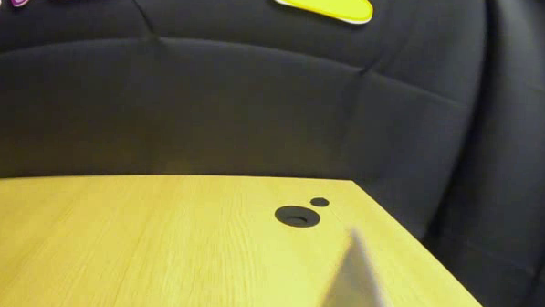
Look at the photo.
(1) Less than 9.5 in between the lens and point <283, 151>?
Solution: No.
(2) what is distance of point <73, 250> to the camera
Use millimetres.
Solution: 228 mm.
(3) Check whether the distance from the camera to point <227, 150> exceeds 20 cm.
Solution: Yes.
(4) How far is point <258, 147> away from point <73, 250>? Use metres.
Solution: About 0.306 m apart.
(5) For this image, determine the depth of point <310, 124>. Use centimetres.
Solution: Point <310, 124> sits about 45.0 cm away.
